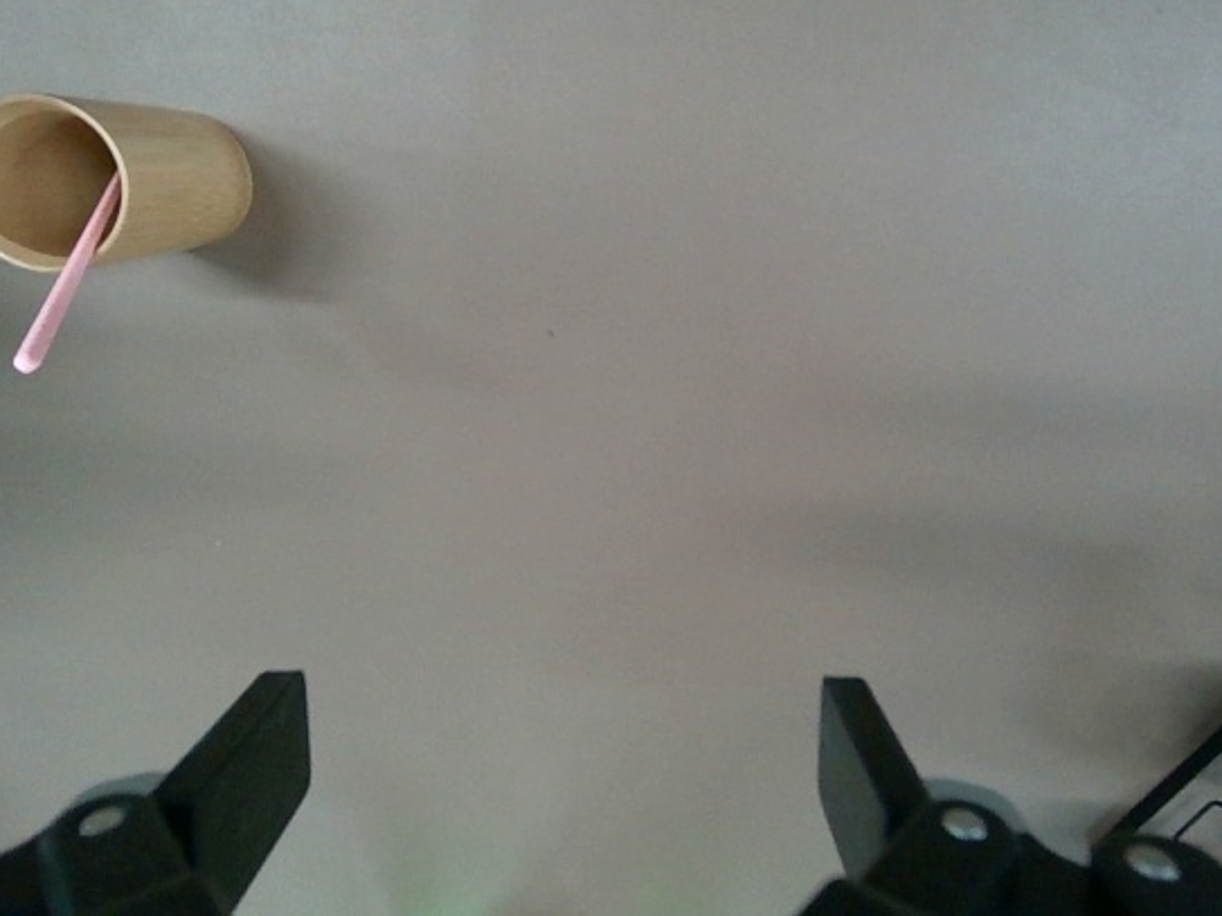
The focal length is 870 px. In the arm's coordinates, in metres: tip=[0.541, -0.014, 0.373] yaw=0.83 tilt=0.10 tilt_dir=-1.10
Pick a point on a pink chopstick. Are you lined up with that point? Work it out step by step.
Pink chopstick: at (37, 340)
Going straight down, the gripper lands at: (629, 347)
Gap right in the picture ≈ -0.225 m
Gap up in the picture ≈ 0.040 m
Picture right, in the arm's axes = (cos(yaw), sin(yaw)) = (cos(0.83), sin(0.83)) = (0.675, 0.738)
Picture up, in the arm's axes = (-sin(yaw), cos(yaw)) = (-0.738, 0.675)
Move = gap right * picture right + gap up * picture up = -0.225 * (0.675, 0.738) + 0.040 * (-0.738, 0.675) = (-0.181, -0.139) m
New position = tip + move = (0.541, -0.014) + (-0.181, -0.139) = (0.360, -0.153) m
Distance to move = sqrt((-0.181)^2 + (-0.139)^2) = 0.228 m
Lined up (within 0.02 m)? 0.228 >= 0.02, so no
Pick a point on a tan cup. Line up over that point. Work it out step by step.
Tan cup: at (32, 163)
Going straight down, the gripper lands at: (629, 347)
Gap right in the picture ≈ -0.294 m
Gap up in the picture ≈ 0.112 m
Picture right, in the arm's axes = (cos(yaw), sin(yaw)) = (cos(0.83), sin(0.83)) = (0.675, 0.738)
Picture up, in the arm's axes = (-sin(yaw), cos(yaw)) = (-0.738, 0.675)
Move = gap right * picture right + gap up * picture up = -0.294 * (0.675, 0.738) + 0.112 * (-0.738, 0.675) = (-0.281, -0.141) m
New position = tip + move = (0.541, -0.014) + (-0.281, -0.141) = (0.260, -0.155) m
Distance to move = sqrt((-0.281)^2 + (-0.141)^2) = 0.314 m
Lined up before the move (within 0.02 m)? 0.314 >= 0.02, so no
